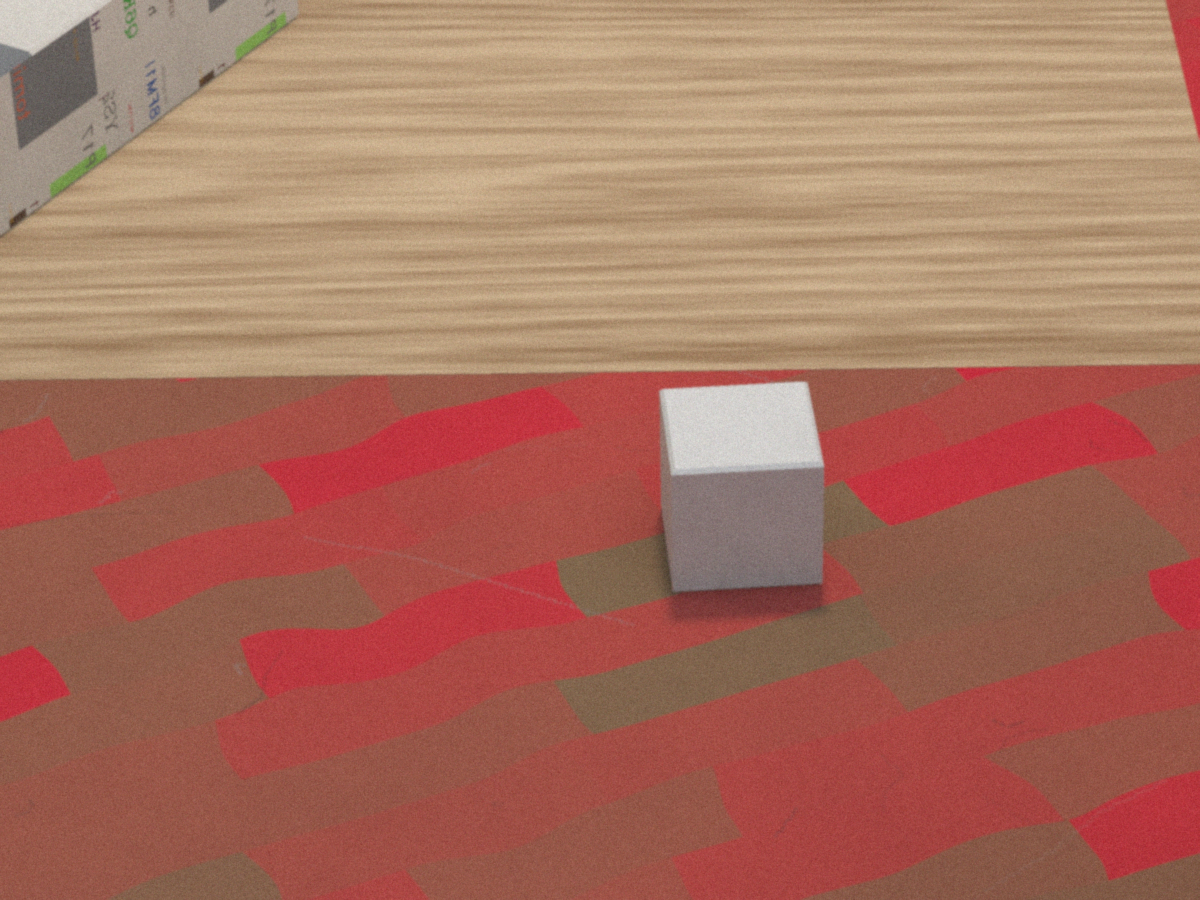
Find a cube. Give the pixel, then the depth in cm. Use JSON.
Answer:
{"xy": [741, 486], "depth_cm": 71.1}

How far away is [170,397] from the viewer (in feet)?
2.567

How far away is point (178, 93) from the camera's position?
87.9 cm

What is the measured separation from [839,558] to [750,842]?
8.4 centimetres

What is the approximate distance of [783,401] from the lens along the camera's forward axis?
72.6 cm

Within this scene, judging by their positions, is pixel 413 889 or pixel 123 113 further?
pixel 123 113

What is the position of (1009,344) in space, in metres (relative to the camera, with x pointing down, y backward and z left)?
(-0.022, -0.792, -0.084)

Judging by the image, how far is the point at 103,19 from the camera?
2.773 feet

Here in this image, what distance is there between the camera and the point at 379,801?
67.6 centimetres

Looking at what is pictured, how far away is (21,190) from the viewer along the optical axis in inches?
32.92

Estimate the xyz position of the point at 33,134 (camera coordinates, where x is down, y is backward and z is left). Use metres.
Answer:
(-0.068, -0.834, 0.122)

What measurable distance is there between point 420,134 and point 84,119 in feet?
0.247

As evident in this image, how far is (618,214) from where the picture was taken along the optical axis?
837 millimetres

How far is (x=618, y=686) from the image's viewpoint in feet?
2.301

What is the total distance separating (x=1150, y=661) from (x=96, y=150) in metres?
0.281

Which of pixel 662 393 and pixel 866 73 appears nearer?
pixel 662 393

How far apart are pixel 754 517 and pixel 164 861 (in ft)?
0.423

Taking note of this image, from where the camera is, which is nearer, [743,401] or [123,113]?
[743,401]
